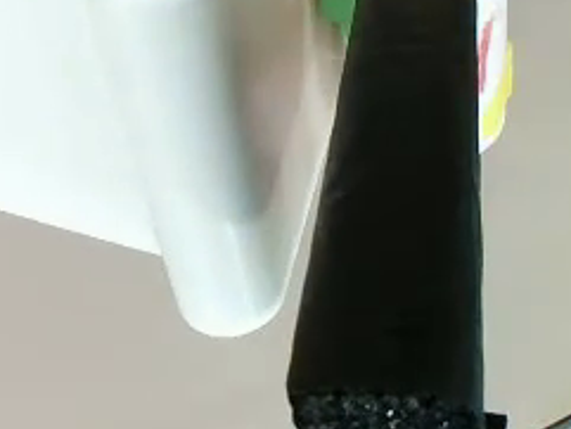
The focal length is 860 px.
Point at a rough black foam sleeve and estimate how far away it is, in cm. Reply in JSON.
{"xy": [385, 368], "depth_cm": 8.3}
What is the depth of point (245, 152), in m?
0.166
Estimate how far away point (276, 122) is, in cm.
17.8
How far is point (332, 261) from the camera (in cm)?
9.3
